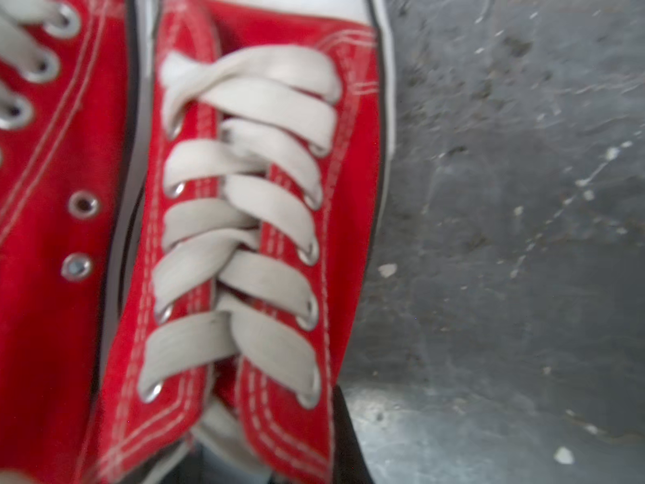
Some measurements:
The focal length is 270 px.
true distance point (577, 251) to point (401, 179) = 8.7 cm.
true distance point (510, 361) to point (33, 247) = 18.3 cm.
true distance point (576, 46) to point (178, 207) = 18.0 cm.
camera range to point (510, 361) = 12.4 cm.
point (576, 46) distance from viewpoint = 12.4 cm.
